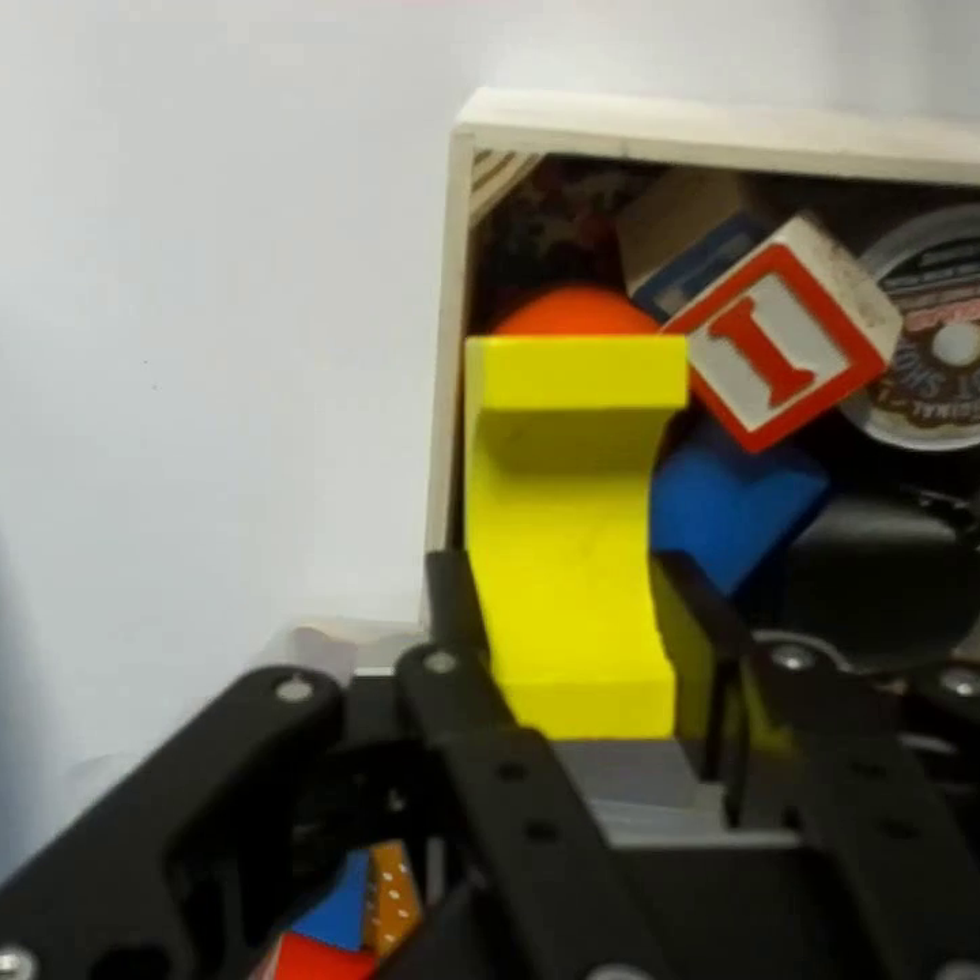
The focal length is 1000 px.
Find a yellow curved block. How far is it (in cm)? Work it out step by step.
Position in the image: (570, 505)
Edge pixels: (575, 334), (575, 739)
Size in the image = 739 − 334 = 405 px
Real size ≈ 6.3 cm
Depth = focal length × real size ÷ size in the image = 1000 × 6.3 ÷ 405 = 15.6 cm
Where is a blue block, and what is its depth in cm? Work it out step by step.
Position in the image: (727, 505)
Edge pixels: (673, 453), (780, 547)
Size in the image = √((780 − 673)² + (547 − 453)²) = 142 px
Real size ≈ 3.1 cm
Depth = focal length × real size ÷ size in the image = 1000 × 3.1 ÷ 142 = 21.8 cm
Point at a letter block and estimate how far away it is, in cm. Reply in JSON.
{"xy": [768, 346], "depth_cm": 18.3}
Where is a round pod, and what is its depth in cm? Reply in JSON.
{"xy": [965, 327], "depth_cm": 19.6}
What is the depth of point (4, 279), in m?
0.276
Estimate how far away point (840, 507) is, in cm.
21.7
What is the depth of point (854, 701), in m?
0.117
